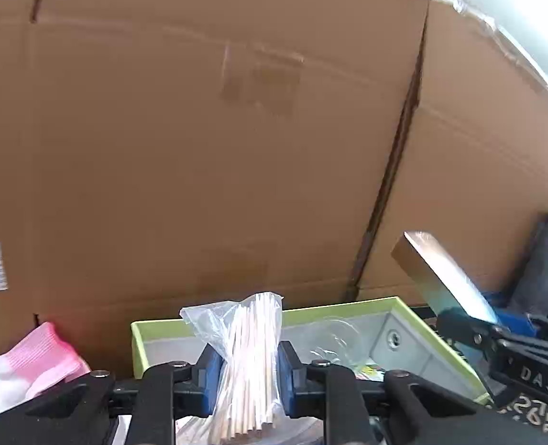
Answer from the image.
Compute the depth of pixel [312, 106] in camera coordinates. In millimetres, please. 288 mm.
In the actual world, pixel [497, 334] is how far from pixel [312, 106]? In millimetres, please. 221 mm.
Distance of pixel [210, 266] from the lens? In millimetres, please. 300 mm.
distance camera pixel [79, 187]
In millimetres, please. 218 mm.
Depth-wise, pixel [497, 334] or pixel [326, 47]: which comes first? Pixel [497, 334].
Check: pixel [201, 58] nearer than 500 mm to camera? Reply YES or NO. YES.
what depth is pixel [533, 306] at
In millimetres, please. 583 mm.
